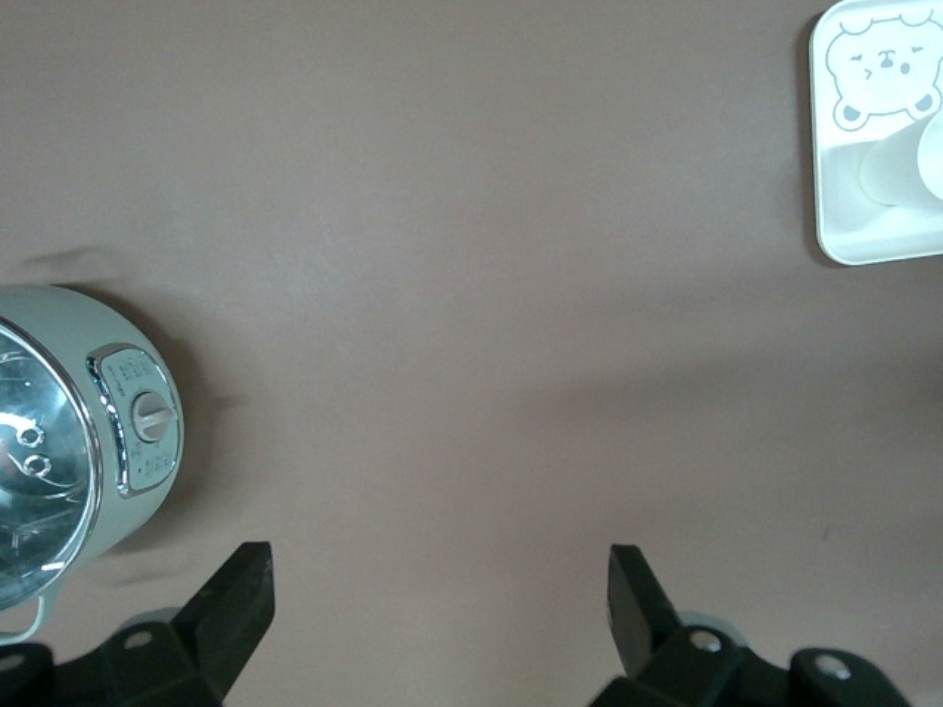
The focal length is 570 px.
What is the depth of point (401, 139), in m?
0.503
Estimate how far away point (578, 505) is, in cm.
55.1
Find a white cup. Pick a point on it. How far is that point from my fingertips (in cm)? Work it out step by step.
Where the fingertips would meet: at (440, 575), depth ≈ 16.4 cm
White cup: at (902, 168), depth ≈ 44.1 cm
Forward = object depth - fingertip depth = 44.1 - 16.4 = 27.7 cm
Right of the fingertips ≈ 34.2 cm
Down from the fingertips ≈ -21.1 cm
Distance = √(forward² + right² + down²) = √(27.7² + 34.2² + (-21.1)²) = 48.8 cm
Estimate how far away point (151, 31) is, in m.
0.491
